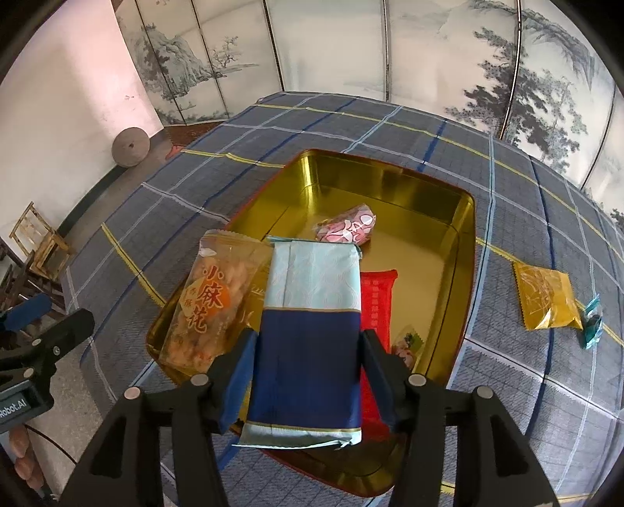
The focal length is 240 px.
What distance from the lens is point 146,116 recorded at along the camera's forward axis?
1.862 metres

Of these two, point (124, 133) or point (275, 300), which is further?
point (124, 133)

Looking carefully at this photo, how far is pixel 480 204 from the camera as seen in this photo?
226mm

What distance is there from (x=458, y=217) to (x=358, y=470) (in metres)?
0.225

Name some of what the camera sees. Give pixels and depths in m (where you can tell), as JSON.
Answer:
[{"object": "gold tin", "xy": [436, 194], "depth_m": 0.191}, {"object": "painted folding screen", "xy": [332, 46]}, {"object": "pink-patterned sweet", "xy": [346, 230], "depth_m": 0.181}, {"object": "small teal wrapper", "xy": [591, 320]}, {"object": "red packet", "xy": [376, 300], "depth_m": 0.136}, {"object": "yellow sachet", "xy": [546, 296]}]

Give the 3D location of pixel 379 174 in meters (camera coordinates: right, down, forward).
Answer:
(0.069, -0.091, 0.210)

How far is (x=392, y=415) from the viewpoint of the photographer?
64mm

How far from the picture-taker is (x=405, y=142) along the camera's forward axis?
0.309 m

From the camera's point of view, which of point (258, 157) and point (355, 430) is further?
point (258, 157)

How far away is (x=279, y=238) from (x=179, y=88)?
5.935 feet

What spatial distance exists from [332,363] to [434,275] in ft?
0.440

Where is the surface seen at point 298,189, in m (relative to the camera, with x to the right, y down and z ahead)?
(-0.010, -0.085, 0.242)

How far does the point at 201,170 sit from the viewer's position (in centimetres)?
33.0

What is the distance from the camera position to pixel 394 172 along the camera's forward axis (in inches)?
7.89

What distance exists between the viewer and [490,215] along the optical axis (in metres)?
0.215

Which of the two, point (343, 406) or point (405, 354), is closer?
point (343, 406)

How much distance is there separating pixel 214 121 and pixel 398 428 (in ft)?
5.790

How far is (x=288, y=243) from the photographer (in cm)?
14.1
